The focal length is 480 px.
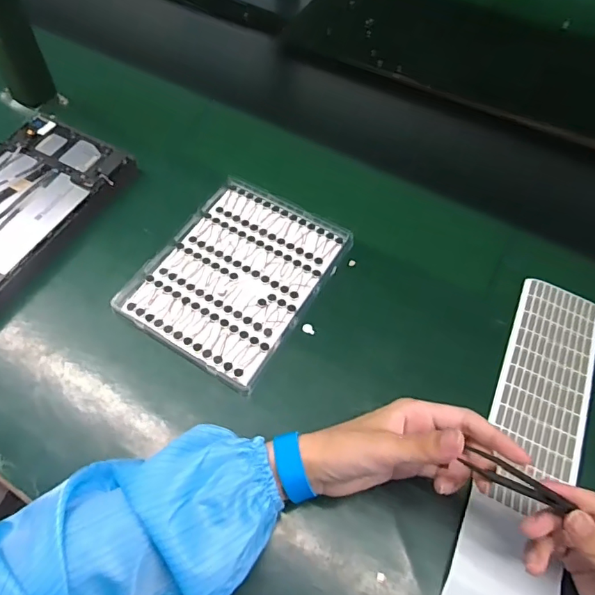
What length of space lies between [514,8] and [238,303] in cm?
70.6

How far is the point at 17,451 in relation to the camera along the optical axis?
0.409 meters

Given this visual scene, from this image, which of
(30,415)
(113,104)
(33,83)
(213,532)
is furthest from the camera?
(113,104)

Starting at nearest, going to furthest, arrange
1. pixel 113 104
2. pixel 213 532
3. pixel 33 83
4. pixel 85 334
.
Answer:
pixel 213 532 → pixel 85 334 → pixel 33 83 → pixel 113 104

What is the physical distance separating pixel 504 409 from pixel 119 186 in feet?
1.531

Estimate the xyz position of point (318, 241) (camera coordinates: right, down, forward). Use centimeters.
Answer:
(2.2, -6.2, 53.5)

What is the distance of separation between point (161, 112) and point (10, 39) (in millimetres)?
198

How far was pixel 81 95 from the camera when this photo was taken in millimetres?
654

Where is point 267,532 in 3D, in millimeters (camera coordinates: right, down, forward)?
(-23, 170, 354)

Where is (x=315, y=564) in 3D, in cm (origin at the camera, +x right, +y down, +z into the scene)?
(1.3, 20.7, 38.2)

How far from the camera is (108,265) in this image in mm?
512

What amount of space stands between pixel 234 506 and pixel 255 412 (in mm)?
109

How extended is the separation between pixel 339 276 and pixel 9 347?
33.8 cm

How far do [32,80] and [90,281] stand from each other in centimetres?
29.3

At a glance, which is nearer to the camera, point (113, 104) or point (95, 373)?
point (95, 373)

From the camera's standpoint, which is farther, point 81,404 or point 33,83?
point 33,83

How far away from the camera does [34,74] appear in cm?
58.2

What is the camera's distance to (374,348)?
0.478 meters

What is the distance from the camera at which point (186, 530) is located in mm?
326

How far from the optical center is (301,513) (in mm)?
403

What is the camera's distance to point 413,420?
1.182 ft

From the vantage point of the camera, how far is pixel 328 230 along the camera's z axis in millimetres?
542

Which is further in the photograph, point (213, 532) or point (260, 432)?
point (260, 432)
